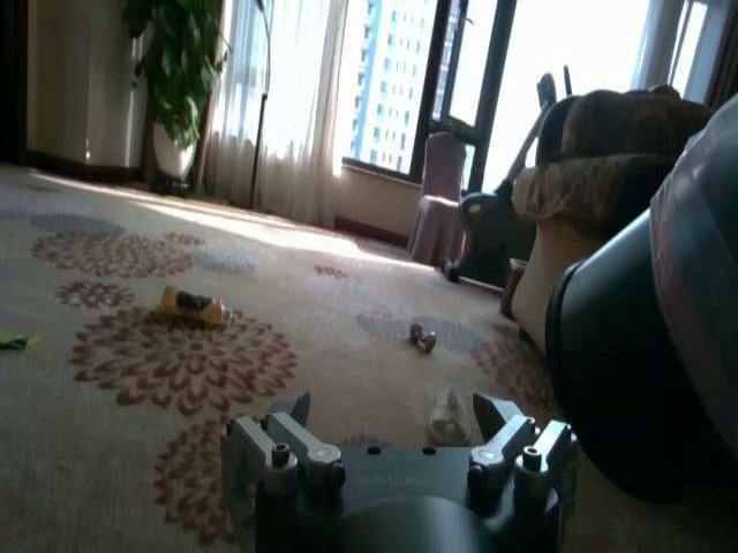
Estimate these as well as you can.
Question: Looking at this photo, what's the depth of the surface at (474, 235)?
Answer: The surface at (474, 235) sits about 110.1 in away.

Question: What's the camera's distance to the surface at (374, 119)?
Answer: Its depth is about 144.6 in.

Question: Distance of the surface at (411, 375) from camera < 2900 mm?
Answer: Yep

